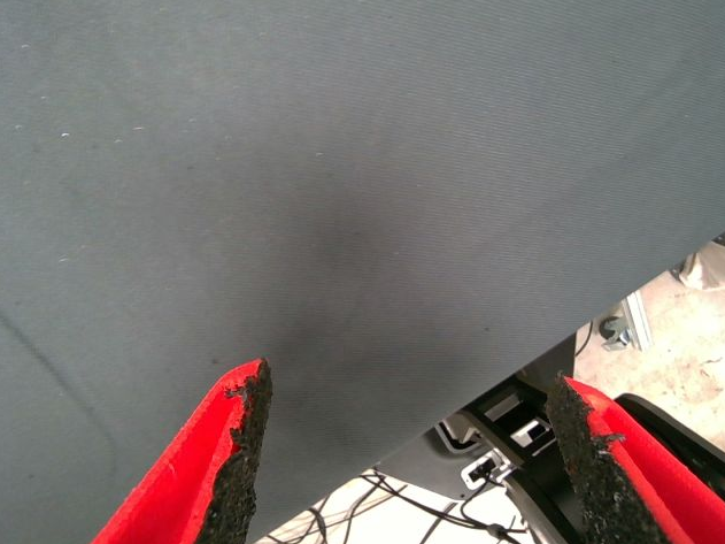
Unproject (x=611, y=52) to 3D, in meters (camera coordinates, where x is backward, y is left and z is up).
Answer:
(-0.180, -0.102, 0.090)

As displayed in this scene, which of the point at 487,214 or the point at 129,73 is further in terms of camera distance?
the point at 487,214

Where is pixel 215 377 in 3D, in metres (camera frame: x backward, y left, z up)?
(-0.171, 0.056, -0.040)

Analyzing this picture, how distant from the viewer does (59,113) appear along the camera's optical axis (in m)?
0.141

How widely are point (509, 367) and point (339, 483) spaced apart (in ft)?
0.301

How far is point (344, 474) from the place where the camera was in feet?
0.636

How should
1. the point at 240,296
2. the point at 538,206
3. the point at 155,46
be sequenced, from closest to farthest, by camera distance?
the point at 155,46 < the point at 240,296 < the point at 538,206

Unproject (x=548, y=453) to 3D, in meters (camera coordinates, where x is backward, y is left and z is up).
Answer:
(-0.484, -0.205, -0.200)

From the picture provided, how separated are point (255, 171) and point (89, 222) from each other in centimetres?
5.8

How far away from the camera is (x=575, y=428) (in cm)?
8.5

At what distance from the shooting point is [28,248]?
14.7 cm

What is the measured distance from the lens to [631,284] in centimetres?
20.8

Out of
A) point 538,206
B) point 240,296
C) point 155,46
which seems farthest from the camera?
point 538,206

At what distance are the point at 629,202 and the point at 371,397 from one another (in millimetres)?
144

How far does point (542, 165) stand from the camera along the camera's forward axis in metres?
0.184

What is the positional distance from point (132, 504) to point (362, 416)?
0.441ft

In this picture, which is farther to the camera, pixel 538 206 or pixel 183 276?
pixel 538 206

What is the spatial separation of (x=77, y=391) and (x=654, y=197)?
252mm

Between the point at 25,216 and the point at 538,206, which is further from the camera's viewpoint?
the point at 538,206

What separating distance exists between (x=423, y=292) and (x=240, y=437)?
0.389 ft

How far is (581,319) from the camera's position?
20.6 cm

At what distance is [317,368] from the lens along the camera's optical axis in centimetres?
18.0

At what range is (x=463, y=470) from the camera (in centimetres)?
86.1
